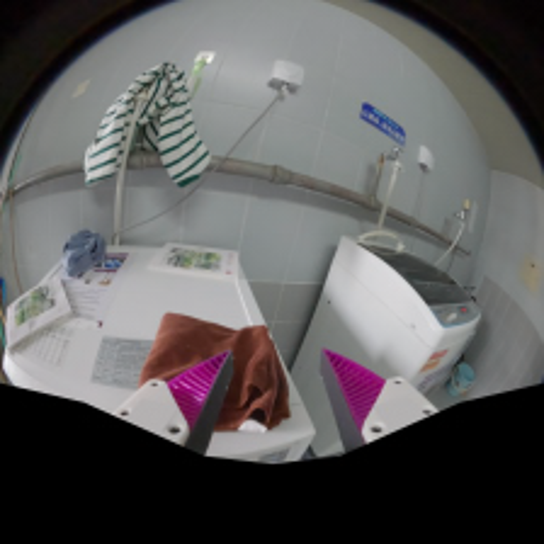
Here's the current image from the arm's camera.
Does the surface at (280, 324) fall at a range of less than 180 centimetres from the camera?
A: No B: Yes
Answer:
B
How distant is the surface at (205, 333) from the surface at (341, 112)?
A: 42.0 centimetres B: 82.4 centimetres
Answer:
B
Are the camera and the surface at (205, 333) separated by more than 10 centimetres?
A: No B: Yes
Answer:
B
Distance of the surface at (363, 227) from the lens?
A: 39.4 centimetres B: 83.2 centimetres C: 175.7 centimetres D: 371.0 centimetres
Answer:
B
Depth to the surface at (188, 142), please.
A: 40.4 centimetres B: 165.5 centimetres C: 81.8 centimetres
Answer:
A
